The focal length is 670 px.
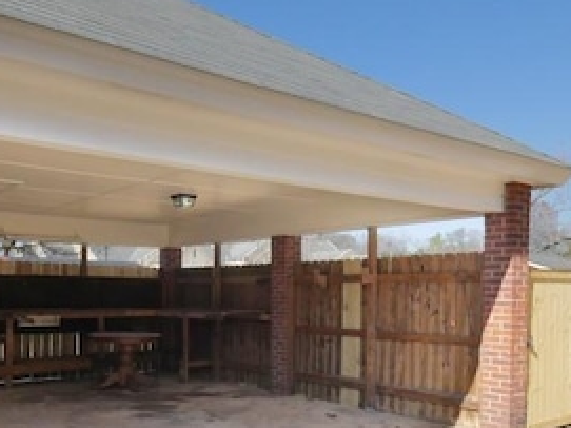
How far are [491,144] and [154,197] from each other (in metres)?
4.28

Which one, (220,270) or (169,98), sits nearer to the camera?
(169,98)

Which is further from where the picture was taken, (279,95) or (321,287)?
(321,287)

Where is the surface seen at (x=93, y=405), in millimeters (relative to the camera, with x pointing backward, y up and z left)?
(-8744, -2638, 2641)

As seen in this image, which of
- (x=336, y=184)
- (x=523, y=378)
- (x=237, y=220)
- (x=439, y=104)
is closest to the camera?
(x=336, y=184)

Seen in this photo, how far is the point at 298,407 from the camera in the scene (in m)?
8.76

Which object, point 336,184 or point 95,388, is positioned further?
point 95,388

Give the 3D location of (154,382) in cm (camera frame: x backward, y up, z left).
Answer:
(-1107, -291, 225)

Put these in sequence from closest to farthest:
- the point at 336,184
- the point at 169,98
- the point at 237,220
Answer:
1. the point at 169,98
2. the point at 336,184
3. the point at 237,220

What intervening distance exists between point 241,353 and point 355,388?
2.83 metres

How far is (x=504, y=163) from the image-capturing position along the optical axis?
7133 mm

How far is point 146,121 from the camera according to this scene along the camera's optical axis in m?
4.78

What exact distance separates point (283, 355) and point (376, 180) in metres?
4.36

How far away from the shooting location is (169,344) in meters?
12.6

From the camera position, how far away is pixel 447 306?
26.7 feet

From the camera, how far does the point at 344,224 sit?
937 centimetres

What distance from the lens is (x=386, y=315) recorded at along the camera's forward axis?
8.83 meters

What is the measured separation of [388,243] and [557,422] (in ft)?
104

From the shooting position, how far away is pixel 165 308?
1254 cm

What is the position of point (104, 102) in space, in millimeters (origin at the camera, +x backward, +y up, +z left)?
(-4541, 723, 1214)

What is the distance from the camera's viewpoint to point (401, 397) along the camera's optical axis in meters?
8.45

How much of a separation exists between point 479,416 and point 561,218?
23.5 m

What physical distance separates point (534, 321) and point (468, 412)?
1269mm
